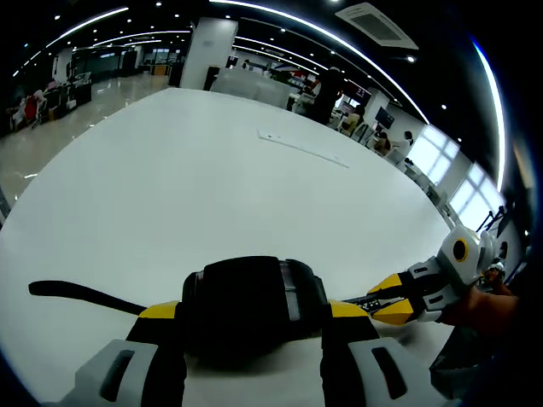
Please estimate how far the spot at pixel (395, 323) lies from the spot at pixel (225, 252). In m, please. Best guess: 0.206 m.
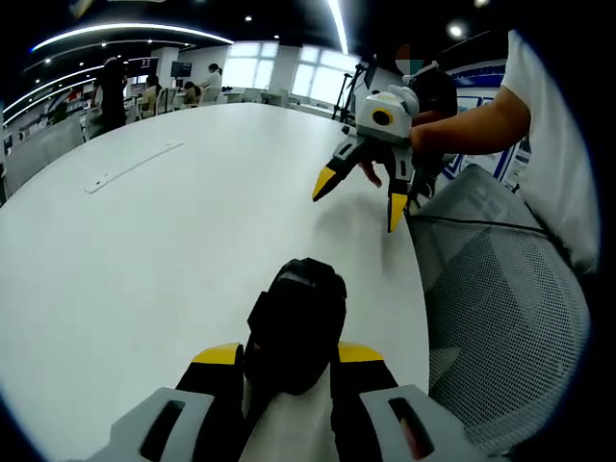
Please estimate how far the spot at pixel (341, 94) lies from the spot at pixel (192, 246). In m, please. Best guess: 3.742 m.
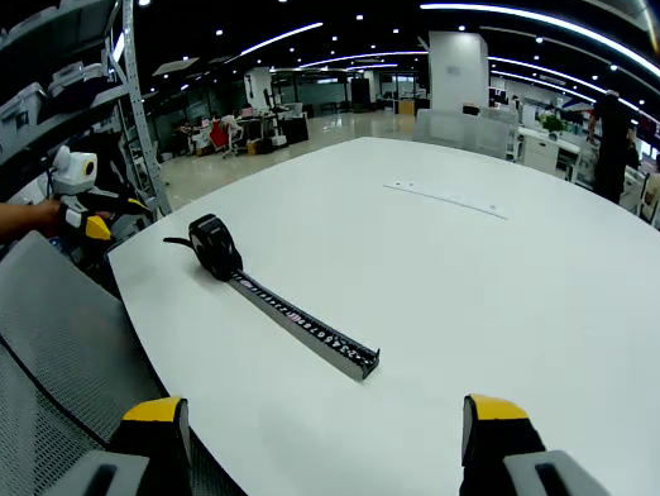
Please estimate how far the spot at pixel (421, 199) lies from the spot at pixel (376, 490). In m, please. Best guess: 0.521 m.
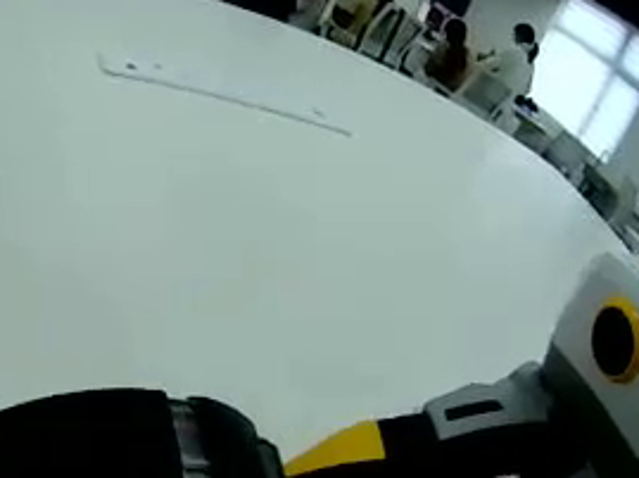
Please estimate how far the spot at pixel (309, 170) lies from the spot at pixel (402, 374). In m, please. Best guess: 0.218 m.
